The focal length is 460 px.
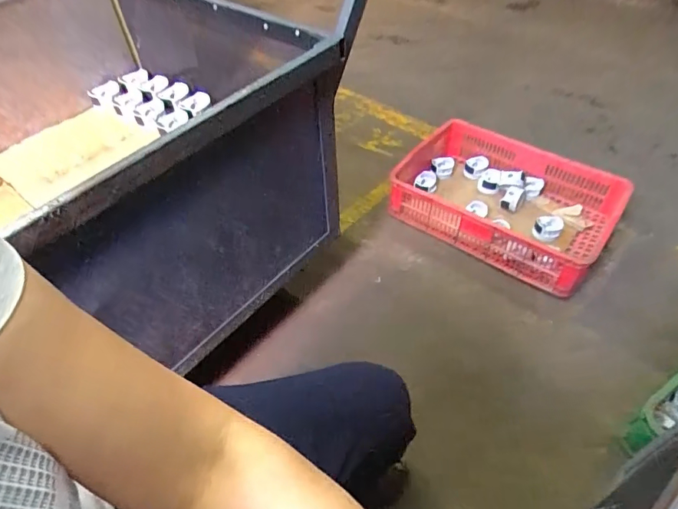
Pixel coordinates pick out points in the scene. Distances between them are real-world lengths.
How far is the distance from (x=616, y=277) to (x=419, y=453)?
0.75 metres

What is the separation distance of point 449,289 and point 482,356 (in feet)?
0.64

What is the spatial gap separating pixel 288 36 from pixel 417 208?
2.354 feet

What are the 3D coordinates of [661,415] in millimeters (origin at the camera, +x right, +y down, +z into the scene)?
(683, 340, 983)

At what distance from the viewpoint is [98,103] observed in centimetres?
112.3

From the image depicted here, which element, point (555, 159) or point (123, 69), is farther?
point (555, 159)

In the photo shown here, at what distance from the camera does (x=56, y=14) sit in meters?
1.03

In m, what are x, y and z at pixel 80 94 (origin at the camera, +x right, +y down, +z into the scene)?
(-0.623, -0.386, 1.122)

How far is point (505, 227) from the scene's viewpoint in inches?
50.42

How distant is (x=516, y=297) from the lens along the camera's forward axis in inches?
50.36

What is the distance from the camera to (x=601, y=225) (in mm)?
1421

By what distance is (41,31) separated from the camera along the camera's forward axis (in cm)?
102.4

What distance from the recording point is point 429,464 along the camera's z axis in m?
1.08

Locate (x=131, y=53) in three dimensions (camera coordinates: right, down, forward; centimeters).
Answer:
(-52.6, -51.1, 117.8)

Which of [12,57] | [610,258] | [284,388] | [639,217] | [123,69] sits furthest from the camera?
[639,217]

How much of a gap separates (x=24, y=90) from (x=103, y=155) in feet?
0.69

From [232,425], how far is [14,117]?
43.01 inches

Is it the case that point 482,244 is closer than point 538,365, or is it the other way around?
point 538,365

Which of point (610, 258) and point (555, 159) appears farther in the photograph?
point (555, 159)

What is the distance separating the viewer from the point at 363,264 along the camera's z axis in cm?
138.3

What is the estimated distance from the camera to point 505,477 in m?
1.04

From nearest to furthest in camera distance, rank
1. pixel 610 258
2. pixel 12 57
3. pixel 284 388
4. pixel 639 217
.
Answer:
pixel 284 388, pixel 12 57, pixel 610 258, pixel 639 217

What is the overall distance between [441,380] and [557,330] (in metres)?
0.35
